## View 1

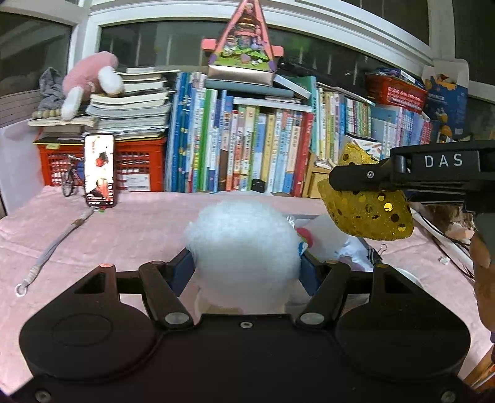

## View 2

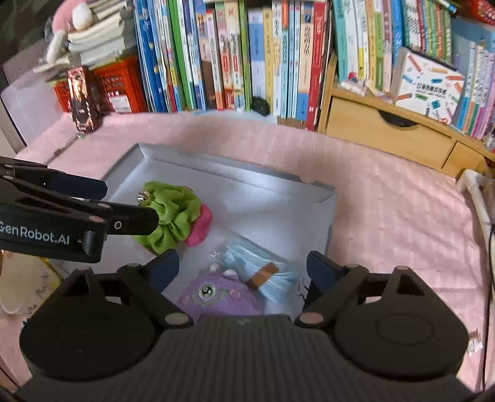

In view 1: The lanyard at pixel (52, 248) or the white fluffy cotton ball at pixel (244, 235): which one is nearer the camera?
white fluffy cotton ball

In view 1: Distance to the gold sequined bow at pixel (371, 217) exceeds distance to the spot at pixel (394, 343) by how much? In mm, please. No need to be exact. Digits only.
117

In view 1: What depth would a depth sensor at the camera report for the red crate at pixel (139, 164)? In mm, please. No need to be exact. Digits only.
496

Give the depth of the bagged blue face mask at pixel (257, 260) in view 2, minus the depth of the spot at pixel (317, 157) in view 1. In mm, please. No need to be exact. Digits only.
-427

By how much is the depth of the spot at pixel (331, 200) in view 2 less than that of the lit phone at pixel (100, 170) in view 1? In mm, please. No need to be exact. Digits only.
179

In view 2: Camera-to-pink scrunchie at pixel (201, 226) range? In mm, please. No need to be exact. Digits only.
234

